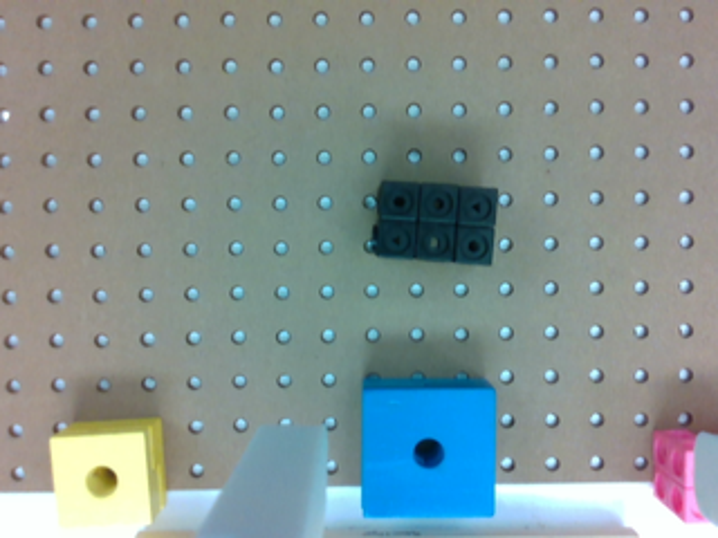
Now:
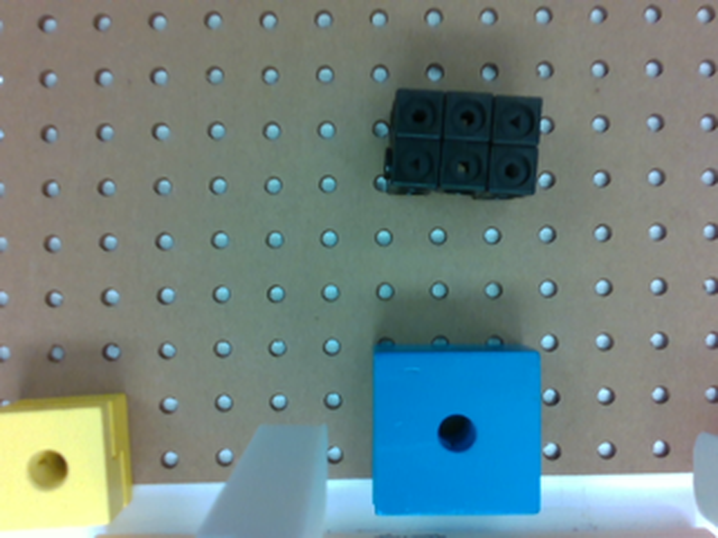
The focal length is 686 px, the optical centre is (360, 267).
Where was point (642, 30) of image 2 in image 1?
[588, 120]
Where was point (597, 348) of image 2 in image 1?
[546, 381]
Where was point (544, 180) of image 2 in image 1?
[503, 244]
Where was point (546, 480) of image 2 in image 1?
[502, 488]
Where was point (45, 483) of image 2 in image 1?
[99, 491]
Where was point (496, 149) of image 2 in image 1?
[461, 229]
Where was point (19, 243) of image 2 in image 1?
[71, 295]
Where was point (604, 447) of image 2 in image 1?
[550, 461]
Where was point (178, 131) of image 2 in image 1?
[202, 203]
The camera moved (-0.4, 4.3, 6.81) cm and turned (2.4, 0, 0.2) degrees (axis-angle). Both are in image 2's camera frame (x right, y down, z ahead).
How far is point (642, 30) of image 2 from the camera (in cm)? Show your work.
Match in image 1: (588, 120)
Lens distortion: small
With the camera's turn undone = (588, 120) rotated by (-2.4, 0, -0.2) degrees = (586, 149)
Shift in y = 149 - 30 = 119 px
Pixels from centre = 149 - 267 = -118 px
Depth = (focal length * move down - pixels from centre * move ahead) / shift = (686 * 4.3 - (-118) * 6.81) / 119 = (2949.8 - (-803.58)) / 119 = 3753.38 / 119 = 31.5 cm
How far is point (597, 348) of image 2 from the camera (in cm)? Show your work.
Match in image 1: (546, 381)
Lens distortion: small
With the camera's turn undone = (546, 381) rotated by (-2.4, 0, -0.2) degrees = (548, 410)
Shift in y = 410 - 348 = 62 px
Pixels from centre = 410 - 267 = 143 px
Depth = (focal length * move down - pixels from centre * move ahead) / shift = (686 * 4.3 - 143 * 6.81) / 62 = (2949.8 - 973.83) / 62 = 1975.97 / 62 = 31.9 cm
